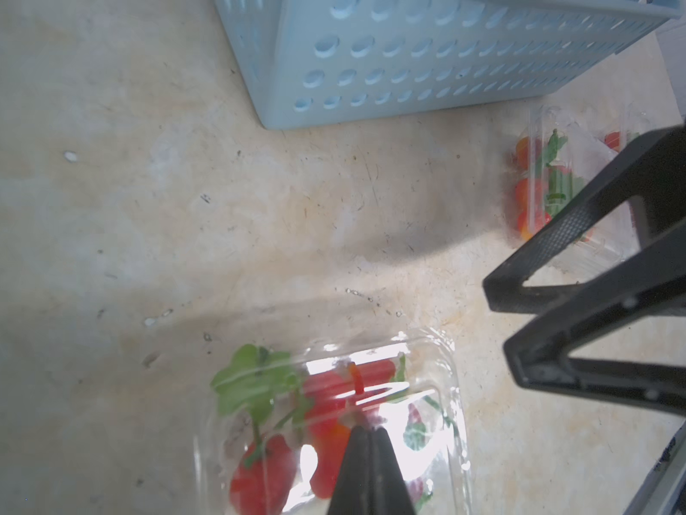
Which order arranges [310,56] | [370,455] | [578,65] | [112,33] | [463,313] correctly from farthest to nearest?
[578,65], [463,313], [112,33], [310,56], [370,455]

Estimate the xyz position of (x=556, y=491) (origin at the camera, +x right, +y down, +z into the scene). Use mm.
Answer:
(141, 144, 177)

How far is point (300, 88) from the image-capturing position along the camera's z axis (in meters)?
0.116

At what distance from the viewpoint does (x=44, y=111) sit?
11.0 centimetres

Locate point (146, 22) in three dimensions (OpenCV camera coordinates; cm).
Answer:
(-8.1, -9.1, 12.8)

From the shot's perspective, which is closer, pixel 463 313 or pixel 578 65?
pixel 463 313

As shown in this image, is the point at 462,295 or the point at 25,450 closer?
the point at 25,450

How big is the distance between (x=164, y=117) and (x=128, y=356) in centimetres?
8.8

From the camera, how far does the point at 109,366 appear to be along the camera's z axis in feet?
0.338

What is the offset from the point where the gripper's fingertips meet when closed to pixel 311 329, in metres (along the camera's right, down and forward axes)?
(-0.019, -0.023, 0.039)

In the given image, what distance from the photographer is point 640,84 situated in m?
0.343

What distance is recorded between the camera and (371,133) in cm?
16.4

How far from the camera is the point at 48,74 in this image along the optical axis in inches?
4.41

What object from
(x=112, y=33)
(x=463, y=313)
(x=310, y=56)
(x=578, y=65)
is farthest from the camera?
(x=578, y=65)

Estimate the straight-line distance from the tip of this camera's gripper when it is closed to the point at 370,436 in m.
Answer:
0.010

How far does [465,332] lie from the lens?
0.549 ft

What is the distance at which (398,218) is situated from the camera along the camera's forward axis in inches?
6.36

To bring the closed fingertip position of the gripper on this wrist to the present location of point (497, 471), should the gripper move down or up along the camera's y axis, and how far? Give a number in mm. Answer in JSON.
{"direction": "down", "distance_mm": 64}

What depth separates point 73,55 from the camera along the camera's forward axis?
0.116 meters

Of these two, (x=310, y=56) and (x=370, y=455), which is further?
(x=310, y=56)

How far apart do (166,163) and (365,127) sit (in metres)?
0.099

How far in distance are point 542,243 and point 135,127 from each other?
0.523ft

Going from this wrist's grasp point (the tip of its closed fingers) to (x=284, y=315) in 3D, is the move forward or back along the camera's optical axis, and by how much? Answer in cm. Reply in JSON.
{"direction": "forward", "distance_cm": 3.5}

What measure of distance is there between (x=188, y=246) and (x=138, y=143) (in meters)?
0.042

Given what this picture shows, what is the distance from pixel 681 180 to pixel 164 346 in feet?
0.598

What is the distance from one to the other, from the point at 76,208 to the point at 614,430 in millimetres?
360

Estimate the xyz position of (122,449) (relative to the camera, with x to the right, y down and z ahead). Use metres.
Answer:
(-0.075, 0.061, 0.100)
